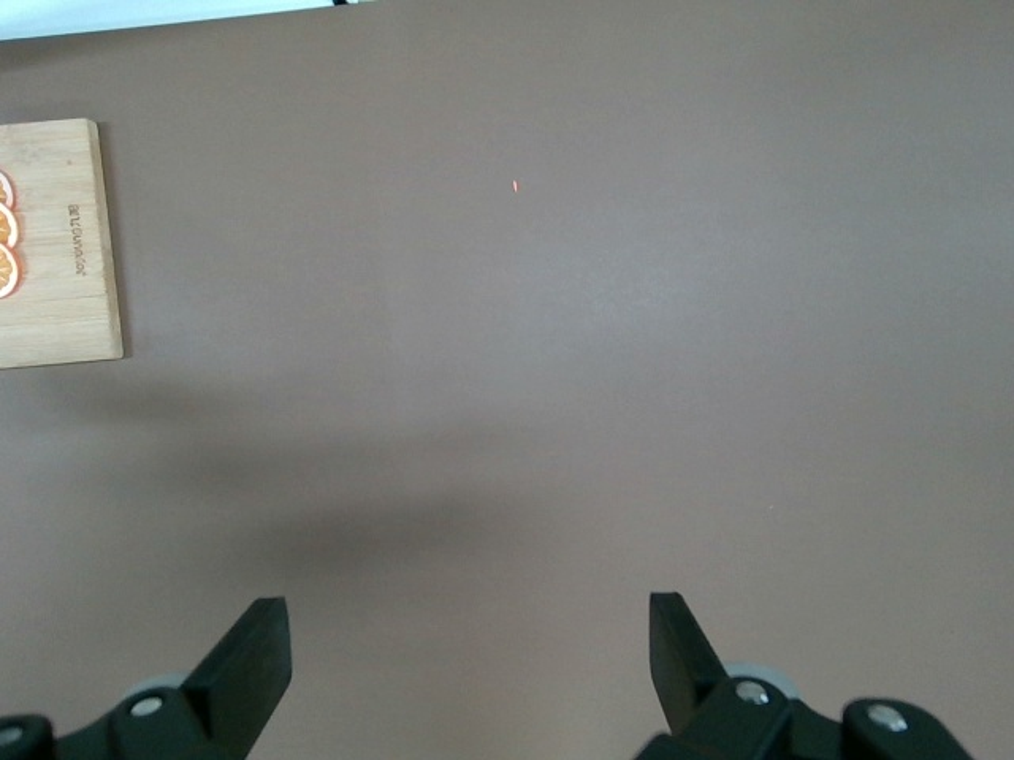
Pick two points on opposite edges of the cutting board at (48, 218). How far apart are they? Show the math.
Real size ≈ 24.1 cm
Opposite edges: (40, 122), (62, 363)
Size in pixels = √((62 - 40)² + (363 - 122)²) = 242 px
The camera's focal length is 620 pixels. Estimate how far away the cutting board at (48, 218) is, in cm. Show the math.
Distance = focal length · real size / size in pixels = 620 · 24.1 / 242 = 61.7 cm
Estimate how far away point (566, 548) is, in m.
0.64
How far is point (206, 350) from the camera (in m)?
0.64
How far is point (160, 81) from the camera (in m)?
0.62
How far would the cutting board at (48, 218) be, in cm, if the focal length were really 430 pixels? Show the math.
Distance = focal length · real size / size in pixels = 430 · 24.1 / 242 = 42.8 cm
